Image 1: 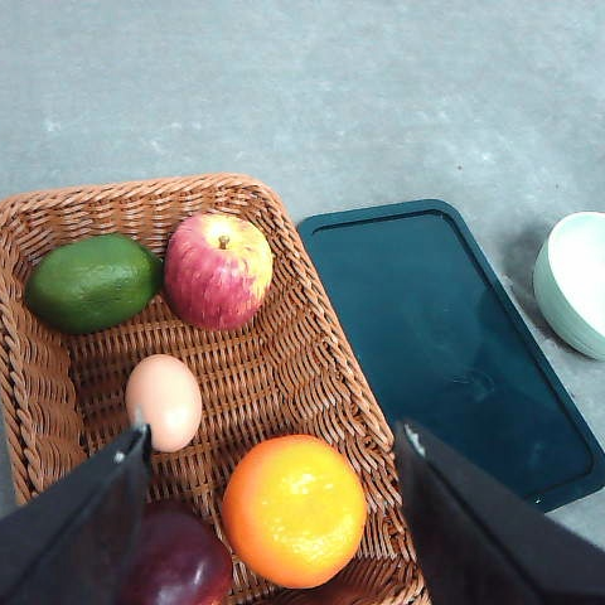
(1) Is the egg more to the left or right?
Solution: left
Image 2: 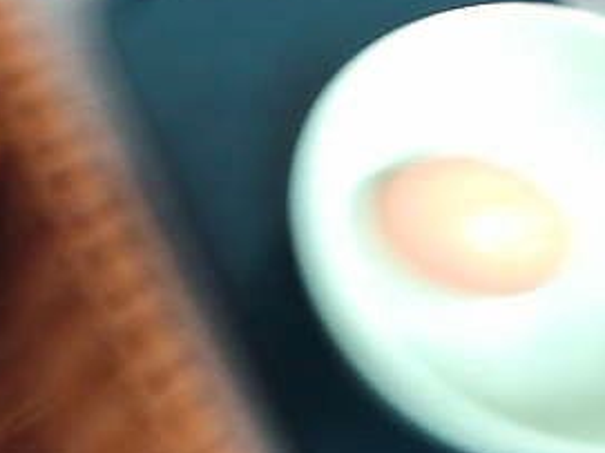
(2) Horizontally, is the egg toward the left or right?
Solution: right
